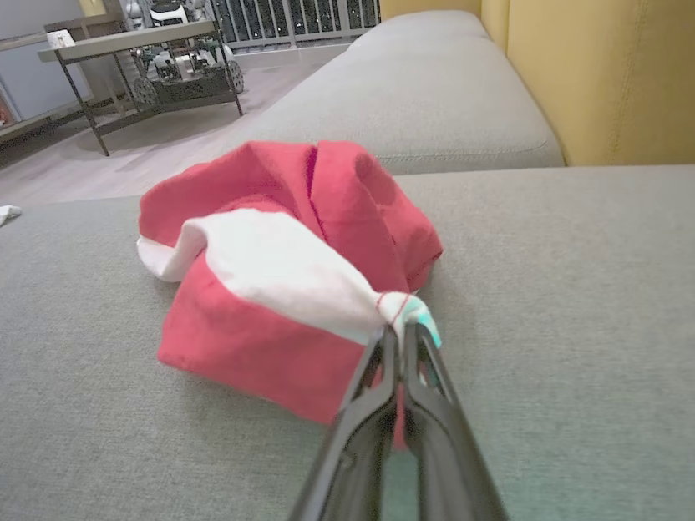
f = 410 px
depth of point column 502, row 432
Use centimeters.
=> 16.0
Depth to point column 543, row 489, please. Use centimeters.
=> 14.0
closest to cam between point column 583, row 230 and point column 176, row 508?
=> point column 176, row 508
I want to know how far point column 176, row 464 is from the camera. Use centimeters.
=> 18.0
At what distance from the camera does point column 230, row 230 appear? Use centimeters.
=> 18.0
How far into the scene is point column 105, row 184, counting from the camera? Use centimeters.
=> 178.9
